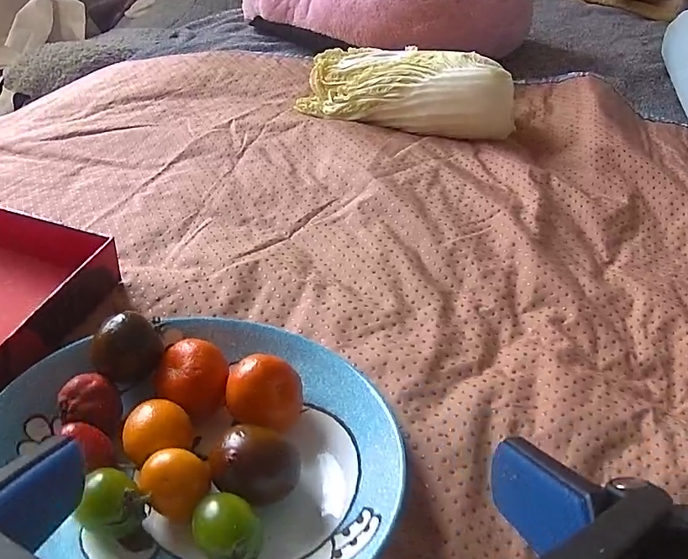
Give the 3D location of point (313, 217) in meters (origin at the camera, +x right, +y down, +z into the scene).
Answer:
(-0.022, -0.045, 0.452)

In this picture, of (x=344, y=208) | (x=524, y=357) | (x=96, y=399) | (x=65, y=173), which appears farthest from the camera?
(x=65, y=173)

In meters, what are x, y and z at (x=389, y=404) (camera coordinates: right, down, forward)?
(0.021, 0.058, 0.288)

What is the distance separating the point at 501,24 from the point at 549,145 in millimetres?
206

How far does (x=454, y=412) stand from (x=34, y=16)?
4.380 feet

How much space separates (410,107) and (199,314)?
28.1 centimetres

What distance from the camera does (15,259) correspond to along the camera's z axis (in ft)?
1.289

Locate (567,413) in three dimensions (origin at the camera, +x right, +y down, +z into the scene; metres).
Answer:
(0.113, 0.066, 0.297)

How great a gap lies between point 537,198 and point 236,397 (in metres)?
0.276

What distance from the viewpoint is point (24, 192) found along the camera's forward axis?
0.484 m

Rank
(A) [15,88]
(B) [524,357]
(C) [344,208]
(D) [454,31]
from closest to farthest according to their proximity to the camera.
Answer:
(B) [524,357] < (C) [344,208] < (D) [454,31] < (A) [15,88]

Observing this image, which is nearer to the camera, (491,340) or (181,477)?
(181,477)

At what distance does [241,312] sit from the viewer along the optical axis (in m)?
0.371

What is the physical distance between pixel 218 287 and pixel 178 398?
0.344ft

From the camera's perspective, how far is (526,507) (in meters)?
0.111

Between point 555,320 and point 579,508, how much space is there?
0.936ft

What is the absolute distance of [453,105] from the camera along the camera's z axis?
0.518 metres

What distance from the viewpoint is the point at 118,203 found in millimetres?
471

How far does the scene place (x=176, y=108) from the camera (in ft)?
1.964

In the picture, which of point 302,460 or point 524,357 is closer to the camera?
point 302,460

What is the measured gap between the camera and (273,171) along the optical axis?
0.499 metres

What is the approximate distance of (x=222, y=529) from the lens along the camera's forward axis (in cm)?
22.8
